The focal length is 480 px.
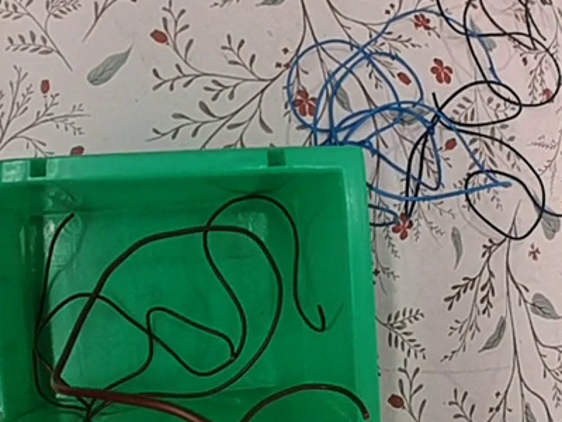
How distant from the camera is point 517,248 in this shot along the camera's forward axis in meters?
0.285

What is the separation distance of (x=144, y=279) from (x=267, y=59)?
139mm

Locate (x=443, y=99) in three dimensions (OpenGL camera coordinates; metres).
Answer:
(0.102, 0.071, -0.285)

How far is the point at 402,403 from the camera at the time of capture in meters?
0.259

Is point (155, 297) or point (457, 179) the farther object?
point (457, 179)

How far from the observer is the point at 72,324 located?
22.3cm

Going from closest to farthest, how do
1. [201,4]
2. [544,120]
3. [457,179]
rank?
[201,4]
[457,179]
[544,120]

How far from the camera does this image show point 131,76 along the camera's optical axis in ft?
0.811

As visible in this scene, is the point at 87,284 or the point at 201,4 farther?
the point at 201,4

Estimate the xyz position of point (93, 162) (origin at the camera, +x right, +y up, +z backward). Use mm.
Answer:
(-68, 18, -164)

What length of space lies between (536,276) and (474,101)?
0.122m

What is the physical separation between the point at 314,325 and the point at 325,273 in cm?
3.1

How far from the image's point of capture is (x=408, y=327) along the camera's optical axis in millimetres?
264

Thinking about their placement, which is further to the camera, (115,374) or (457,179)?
(457,179)

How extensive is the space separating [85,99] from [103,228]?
0.072 meters

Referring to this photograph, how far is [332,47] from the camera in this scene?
27.3 cm

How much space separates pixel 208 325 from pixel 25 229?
0.345 feet

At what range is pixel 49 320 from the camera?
21.1cm

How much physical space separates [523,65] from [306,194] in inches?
8.32

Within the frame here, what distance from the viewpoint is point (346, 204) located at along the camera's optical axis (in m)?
0.180

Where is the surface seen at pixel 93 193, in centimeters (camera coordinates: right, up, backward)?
(-7.8, 0.8, -18.8)

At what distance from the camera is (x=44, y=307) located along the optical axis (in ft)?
0.724

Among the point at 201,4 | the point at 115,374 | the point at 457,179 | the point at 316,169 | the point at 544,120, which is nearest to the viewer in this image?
the point at 316,169
